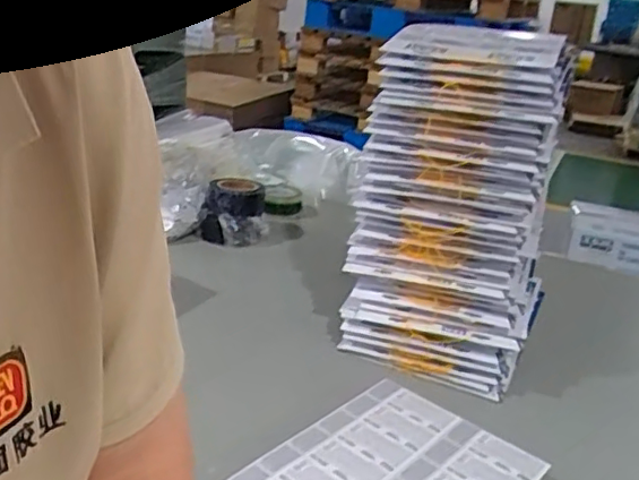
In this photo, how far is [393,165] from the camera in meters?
0.91

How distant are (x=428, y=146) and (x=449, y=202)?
0.08 meters

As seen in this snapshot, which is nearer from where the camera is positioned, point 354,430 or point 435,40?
point 354,430

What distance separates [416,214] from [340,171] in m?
0.76

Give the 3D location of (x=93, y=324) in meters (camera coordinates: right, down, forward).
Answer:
(-0.089, 0.033, 0.264)

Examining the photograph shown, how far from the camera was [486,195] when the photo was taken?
0.87 meters

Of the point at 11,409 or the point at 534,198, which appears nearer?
the point at 11,409

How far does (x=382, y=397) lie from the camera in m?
0.86

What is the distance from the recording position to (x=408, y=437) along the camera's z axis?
793 millimetres

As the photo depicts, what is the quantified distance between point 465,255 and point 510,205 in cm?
9.5

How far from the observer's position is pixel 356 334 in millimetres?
987

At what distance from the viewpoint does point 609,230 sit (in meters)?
2.24

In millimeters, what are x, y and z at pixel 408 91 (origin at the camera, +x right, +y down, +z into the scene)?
(120, -200, 902)

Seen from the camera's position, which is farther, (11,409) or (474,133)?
(474,133)

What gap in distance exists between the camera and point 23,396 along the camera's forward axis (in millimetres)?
242

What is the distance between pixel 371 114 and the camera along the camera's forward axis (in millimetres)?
921

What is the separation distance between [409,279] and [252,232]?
19.49 inches

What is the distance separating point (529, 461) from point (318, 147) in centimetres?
106.6

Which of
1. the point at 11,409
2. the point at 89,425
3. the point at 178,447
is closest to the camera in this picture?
the point at 11,409

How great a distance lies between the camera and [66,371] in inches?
10.37

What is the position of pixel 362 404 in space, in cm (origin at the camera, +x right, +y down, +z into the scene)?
(5.5, 20.9, 85.3)

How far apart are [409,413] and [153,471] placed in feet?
1.68

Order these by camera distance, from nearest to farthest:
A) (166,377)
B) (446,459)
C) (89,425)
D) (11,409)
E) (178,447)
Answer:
1. (11,409)
2. (89,425)
3. (166,377)
4. (178,447)
5. (446,459)
